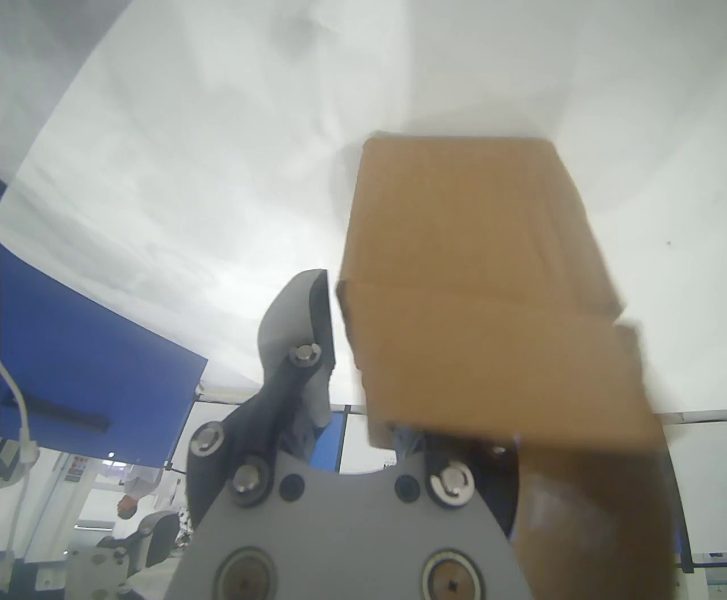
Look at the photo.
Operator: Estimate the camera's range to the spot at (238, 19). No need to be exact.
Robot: Approximately 9 cm.
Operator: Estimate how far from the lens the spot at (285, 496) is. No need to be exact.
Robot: Approximately 6 cm.
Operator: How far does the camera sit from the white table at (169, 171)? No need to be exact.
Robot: Approximately 15 cm.
